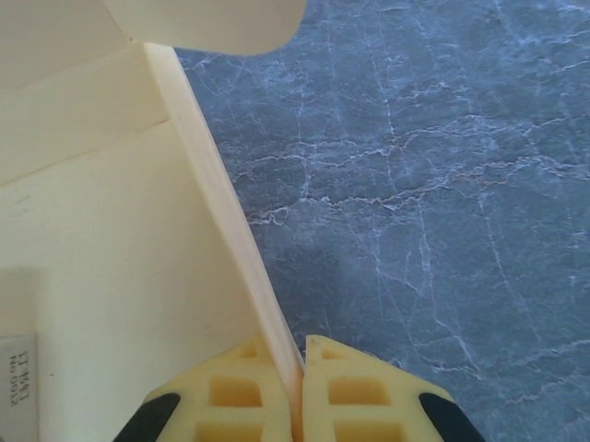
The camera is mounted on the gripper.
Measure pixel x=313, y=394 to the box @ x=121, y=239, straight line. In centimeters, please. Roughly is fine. About 8cm, straight-line.
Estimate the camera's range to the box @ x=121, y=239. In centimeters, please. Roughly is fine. 12cm from the camera.
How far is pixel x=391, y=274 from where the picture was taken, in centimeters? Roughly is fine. Pixel x=391, y=274 sits about 12cm away.
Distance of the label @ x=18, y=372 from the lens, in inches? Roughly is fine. It's 4in away.
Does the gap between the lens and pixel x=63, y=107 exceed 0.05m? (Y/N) Y
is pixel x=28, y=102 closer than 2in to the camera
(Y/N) N
